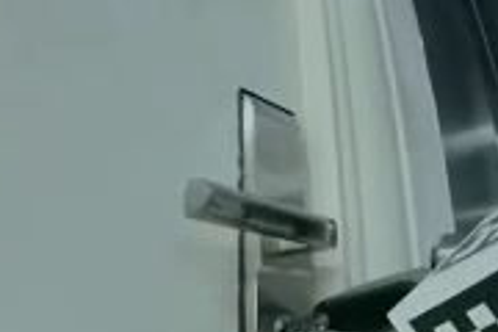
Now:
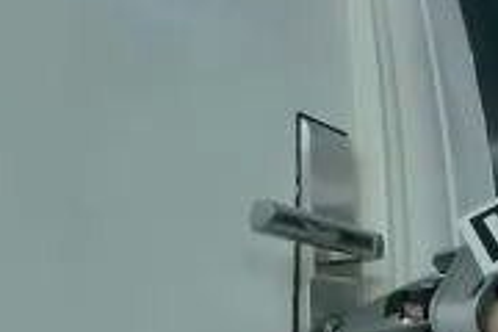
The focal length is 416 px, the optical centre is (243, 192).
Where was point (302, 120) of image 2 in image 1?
[245, 97]
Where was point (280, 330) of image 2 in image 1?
[223, 326]
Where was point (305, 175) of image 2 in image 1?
[249, 157]
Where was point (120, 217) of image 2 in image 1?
[29, 203]
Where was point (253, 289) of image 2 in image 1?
[189, 280]
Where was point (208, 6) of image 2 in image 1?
out of view
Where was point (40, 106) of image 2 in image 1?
out of view
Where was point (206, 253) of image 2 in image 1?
[133, 245]
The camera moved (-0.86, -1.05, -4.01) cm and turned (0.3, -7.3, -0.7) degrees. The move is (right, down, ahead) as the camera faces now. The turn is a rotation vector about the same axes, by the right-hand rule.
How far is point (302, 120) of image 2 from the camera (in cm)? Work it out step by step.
Same point in image 1: (245, 97)
Lens distortion: small
Without the rotation = (245, 97) rotated by (-0.3, 7.3, 0.7) degrees = (299, 99)
Disparity in y = 99 - 120 = -21 px
Pixels from centre = 99 - 192 = -93 px
Depth = (focal length · move down - pixels from centre · move ahead) / disparity = (416 · (-1.05) - (-93) · (-4.01)) / (-21) = (-436.8 - 372.93) / (-21) = -809.73 / (-21) = 38.6 cm
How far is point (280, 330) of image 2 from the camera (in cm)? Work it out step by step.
Same point in image 1: (223, 326)
Lens distortion: small
Without the rotation = (223, 326) rotated by (-0.3, 7.3, 0.7) degrees = (274, 329)
Disparity in x = 274 - 280 = -6 px, too small to triangulate
Depth ≈ 32.4 cm
